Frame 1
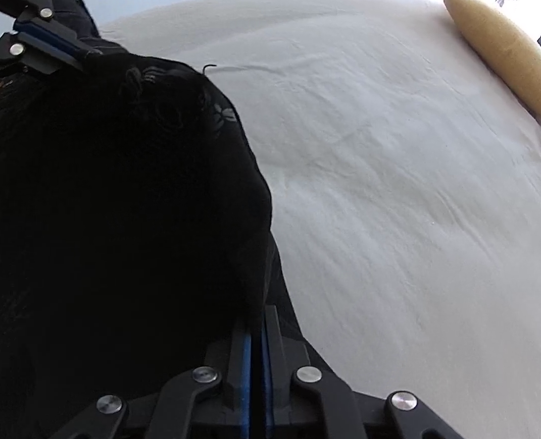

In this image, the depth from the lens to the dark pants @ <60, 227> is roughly 14.9 cm.
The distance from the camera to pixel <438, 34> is 45.8 cm.
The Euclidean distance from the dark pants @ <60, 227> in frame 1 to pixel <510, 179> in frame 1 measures 46.9 cm.
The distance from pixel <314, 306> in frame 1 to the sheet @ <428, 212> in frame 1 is 13.3 cm.
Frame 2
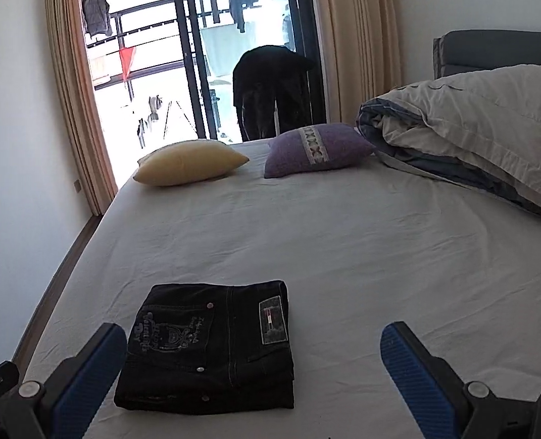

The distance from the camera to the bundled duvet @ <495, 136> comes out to 74.7 cm.
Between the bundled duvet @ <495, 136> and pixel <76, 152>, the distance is 295.3 cm.
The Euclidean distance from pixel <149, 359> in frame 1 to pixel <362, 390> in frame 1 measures 12.9 cm.
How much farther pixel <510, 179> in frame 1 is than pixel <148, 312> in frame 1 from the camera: 16.9 cm.
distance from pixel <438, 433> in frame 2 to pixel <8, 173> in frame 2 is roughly 219.1 cm
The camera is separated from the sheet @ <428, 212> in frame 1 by 23.6 cm.
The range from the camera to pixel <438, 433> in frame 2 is 6.3 cm.
